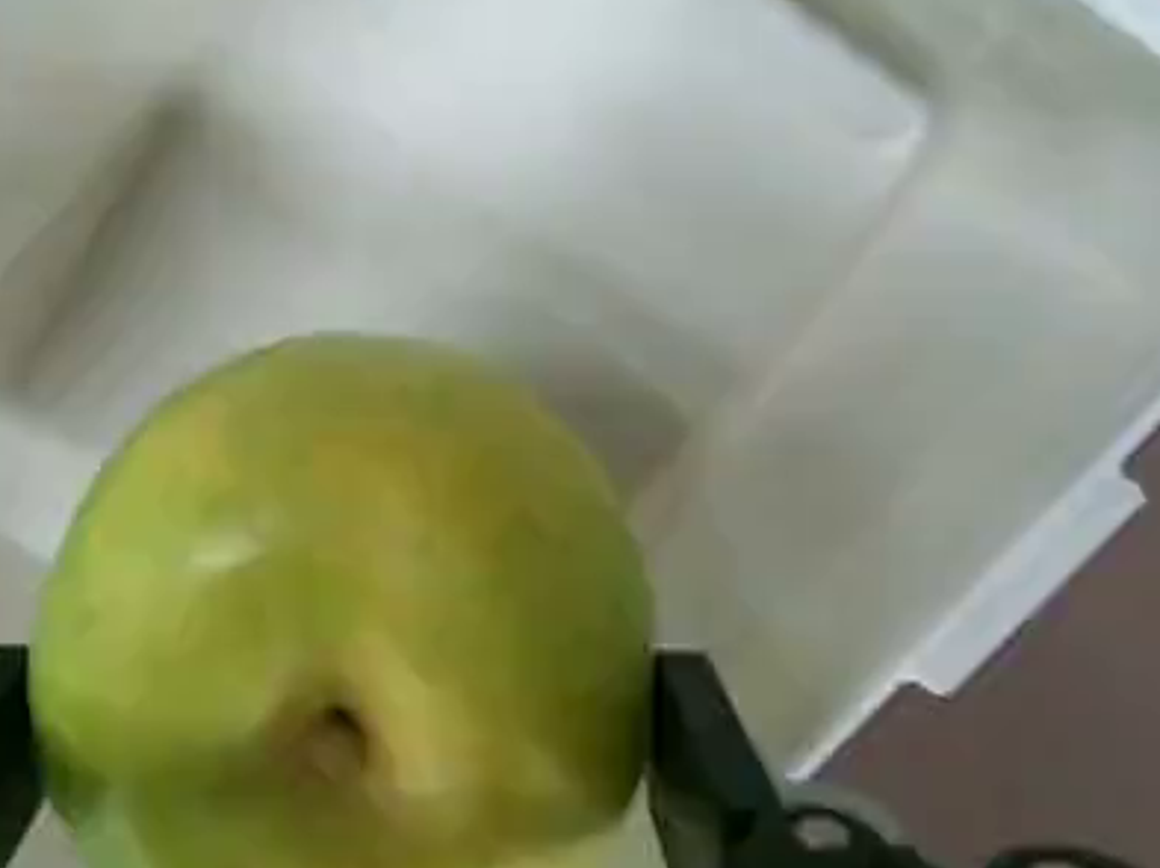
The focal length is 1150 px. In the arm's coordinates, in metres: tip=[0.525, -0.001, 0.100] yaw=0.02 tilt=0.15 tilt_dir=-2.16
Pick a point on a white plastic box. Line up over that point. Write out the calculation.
White plastic box: pixel (1114, 175)
Where the gripper would land: (351, 677)
Gap right in the image: about 0.101 m
Gap up in the image: about 0.066 m
Image right, in the arm's axes = (cos(yaw), sin(yaw)) = (cos(0.02), sin(0.02)) = (1.000, 0.020)
Image up, in the arm's axes = (-sin(yaw), cos(yaw)) = (-0.020, 1.000)
Move = gap right * image right + gap up * image up = 0.101 * (1.000, 0.020) + 0.066 * (-0.020, 1.000) = (0.100, 0.068) m
Goal = tip + move = (0.525, -0.001) + (0.100, 0.068) = (0.625, 0.067) m
Distance to move = sqrt(0.100^2 + 0.068^2) = 0.121 m
Lined up to begin with (within 0.02 m)? 0.121 >= 0.02, so no
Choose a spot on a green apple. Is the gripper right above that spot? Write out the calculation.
Green apple: pixel (337, 651)
Where the gripper would land: (351, 677)
Gap right in the image: about 0.004 m
Gap up in the image: about 0.024 m
Image right, in the arm's axes = (cos(yaw), sin(yaw)) = (cos(0.02), sin(0.02)) = (1.000, 0.020)
Image up, in the arm's axes = (-sin(yaw), cos(yaw)) = (-0.020, 1.000)
Move = gap right * image right + gap up * image up = 0.004 * (1.000, 0.020) + 0.024 * (-0.020, 1.000) = (0.004, 0.024) m
Goal = tip + move = (0.525, -0.001) + (0.004, 0.024) = (0.529, 0.023) m
Distance to move = sqrt(0.004^2 + 0.024^2) = 0.024 m
Lined up (within 0.02 m)? 0.024 >= 0.02, so no
